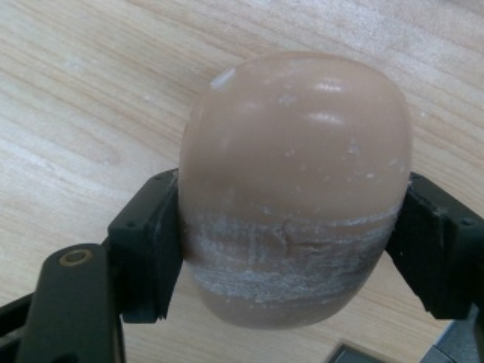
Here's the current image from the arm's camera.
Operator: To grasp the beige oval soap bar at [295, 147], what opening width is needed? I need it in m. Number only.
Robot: 0.055
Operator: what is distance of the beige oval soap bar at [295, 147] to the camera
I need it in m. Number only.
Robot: 0.070
